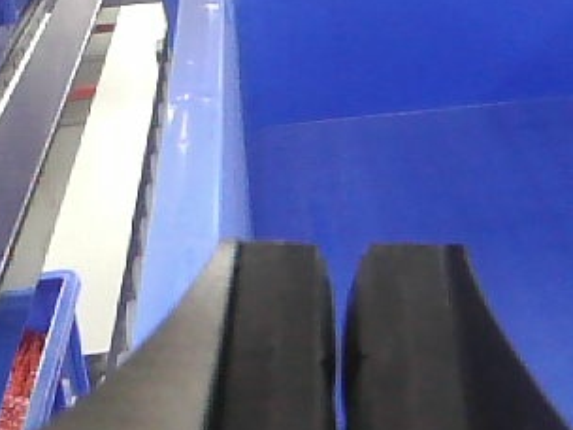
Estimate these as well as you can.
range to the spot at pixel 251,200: 51.5 centimetres.
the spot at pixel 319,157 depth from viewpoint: 53.5 centimetres.
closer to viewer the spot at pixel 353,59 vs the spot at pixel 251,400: The spot at pixel 251,400.
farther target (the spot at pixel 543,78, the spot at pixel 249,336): The spot at pixel 543,78.
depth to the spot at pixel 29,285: 49.2 centimetres.
